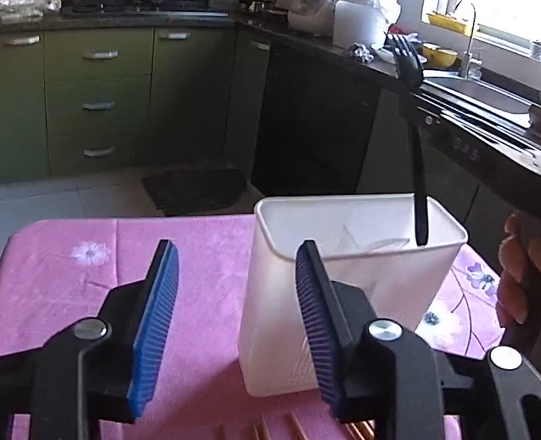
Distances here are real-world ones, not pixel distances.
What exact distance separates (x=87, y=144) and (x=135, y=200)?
0.334m

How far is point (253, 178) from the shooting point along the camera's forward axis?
6.216ft

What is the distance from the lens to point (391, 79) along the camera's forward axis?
110.4 centimetres

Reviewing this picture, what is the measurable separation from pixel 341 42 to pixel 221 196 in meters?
0.887

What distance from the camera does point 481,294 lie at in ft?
1.516

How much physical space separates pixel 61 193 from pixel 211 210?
2.310ft

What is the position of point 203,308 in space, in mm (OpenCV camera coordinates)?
(-63, 87, 393)

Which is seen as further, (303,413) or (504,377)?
(303,413)

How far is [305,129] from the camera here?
1.494m

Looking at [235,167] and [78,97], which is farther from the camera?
[235,167]

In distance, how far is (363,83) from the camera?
3.928ft

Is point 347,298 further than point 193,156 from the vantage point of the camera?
No

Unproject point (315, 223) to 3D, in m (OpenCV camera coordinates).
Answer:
(0.032, 0.003, 0.290)

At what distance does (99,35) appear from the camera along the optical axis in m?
1.420

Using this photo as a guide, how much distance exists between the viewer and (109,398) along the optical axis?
7.0cm

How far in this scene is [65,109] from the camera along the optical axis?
1.517m

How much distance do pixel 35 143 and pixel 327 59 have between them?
4.095 feet
